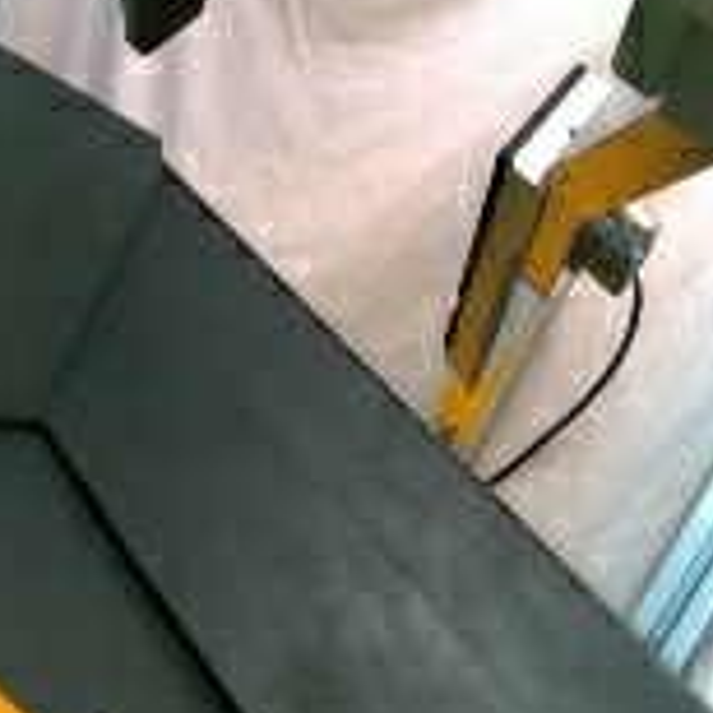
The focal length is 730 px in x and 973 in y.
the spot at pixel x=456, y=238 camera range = 24.3 inches.
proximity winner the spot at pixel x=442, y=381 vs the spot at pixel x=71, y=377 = The spot at pixel x=71, y=377.
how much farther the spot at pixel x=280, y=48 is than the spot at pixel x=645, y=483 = 7.1 inches.
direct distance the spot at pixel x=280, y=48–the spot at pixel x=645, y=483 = 18.2 inches.
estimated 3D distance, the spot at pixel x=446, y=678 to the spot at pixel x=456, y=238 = 11.0 inches.
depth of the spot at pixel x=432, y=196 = 24.8 inches.
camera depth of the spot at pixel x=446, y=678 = 17.5 inches.
